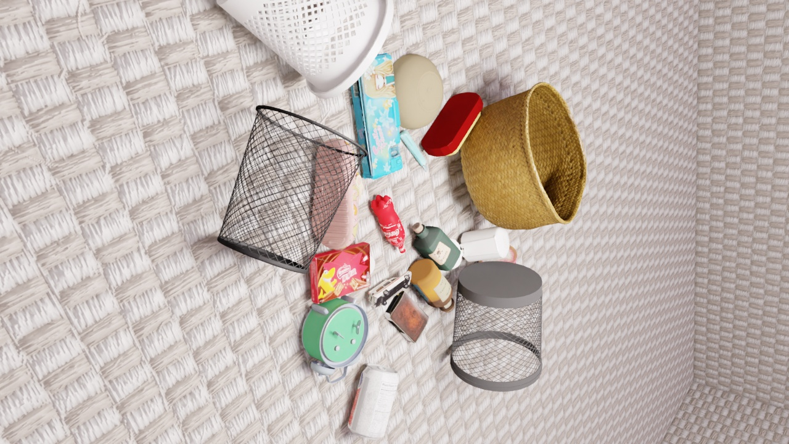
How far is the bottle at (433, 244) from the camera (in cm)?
123.8
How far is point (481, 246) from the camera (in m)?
1.287
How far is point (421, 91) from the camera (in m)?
1.126
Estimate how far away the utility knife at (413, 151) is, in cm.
119.5
